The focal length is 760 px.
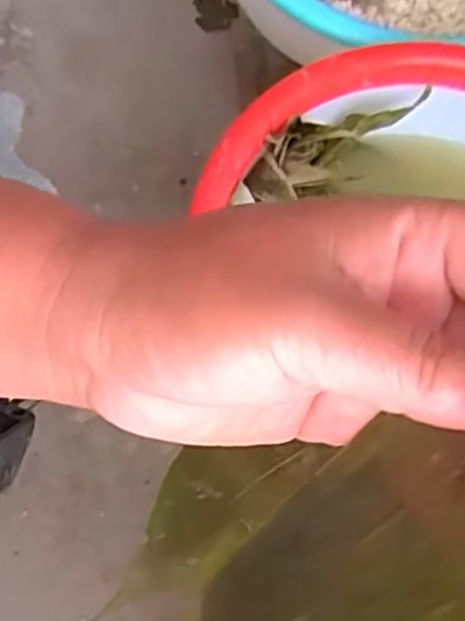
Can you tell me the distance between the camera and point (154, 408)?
0.213m

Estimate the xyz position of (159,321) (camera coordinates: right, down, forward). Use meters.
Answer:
(-0.018, 0.003, 0.185)

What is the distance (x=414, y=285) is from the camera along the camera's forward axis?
7.81 inches

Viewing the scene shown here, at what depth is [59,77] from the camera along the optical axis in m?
1.038

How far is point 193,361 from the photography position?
0.183m

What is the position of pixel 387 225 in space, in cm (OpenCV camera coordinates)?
(3.7, -2.0, 19.7)

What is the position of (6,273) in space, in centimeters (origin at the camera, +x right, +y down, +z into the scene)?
(-6.3, -1.0, 20.6)

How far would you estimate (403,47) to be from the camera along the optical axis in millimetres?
595

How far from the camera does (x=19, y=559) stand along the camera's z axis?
0.744 metres

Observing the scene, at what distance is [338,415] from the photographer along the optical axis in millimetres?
235

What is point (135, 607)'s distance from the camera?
0.735 m

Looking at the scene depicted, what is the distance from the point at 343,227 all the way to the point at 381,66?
432 millimetres

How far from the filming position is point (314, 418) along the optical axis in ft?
0.785
